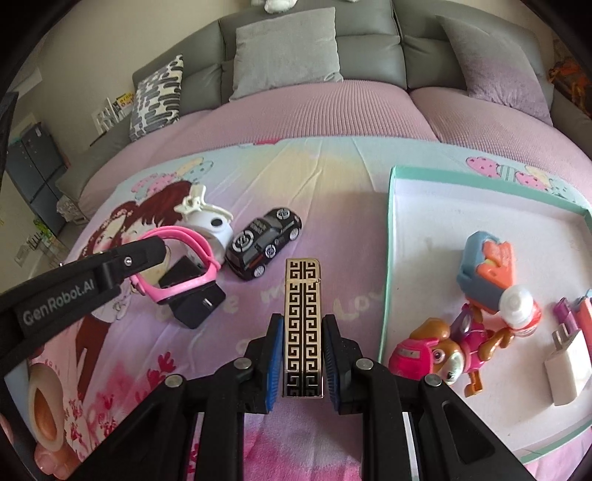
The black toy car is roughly 34 millimetres across.
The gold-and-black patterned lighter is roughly 18 millimetres across.
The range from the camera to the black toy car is 176 millimetres.
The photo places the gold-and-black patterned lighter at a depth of 108 millimetres.
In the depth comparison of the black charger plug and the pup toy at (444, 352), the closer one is the pup toy.
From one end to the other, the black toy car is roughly 72 millimetres.
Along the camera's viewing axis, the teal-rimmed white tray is 154 millimetres out.
